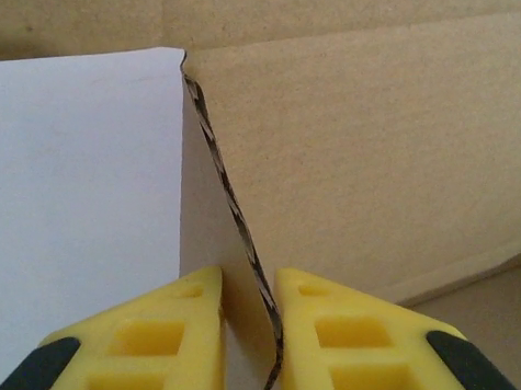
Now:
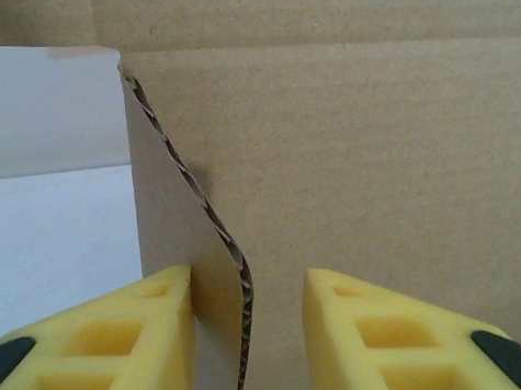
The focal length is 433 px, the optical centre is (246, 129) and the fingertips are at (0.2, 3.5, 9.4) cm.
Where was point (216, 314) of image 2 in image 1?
[244, 316]
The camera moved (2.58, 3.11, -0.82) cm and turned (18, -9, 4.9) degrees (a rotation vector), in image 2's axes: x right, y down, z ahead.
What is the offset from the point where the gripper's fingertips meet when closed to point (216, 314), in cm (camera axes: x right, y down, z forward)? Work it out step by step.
In image 1: (244, 316)
Lens distortion: small
Corrected for the turn = (244, 316) rotated by (-18, 9, -4.9) degrees = (347, 512)
Parallax in y = 512 - 314 = 198 px
Pixels from centre = 512 - 129 = 383 px
Depth = (focal length · move down - pixels from centre · move ahead) / parallax = (433 · 3.11 - 383 · (-0.82)) / 198 = (1346.63 - (-314.06)) / 198 = 1660.69 / 198 = 8.4 cm
Right of the camera = (x - centre x) · depth / focal length = (216 - 246) · 8.4 / 433 = -0.6 cm
Down from the camera = (y - centre y) · depth / focal length = (314 - 129) · 8.4 / 433 = 3.6 cm
Offset = (right, down, depth) - fingertips = (-0.6, 3.6, 8.4) - (0.2, 3.5, 9.4) = (-0.8, 0.1, -1.0) cm
If I closed now, would that point be between the fingertips? yes
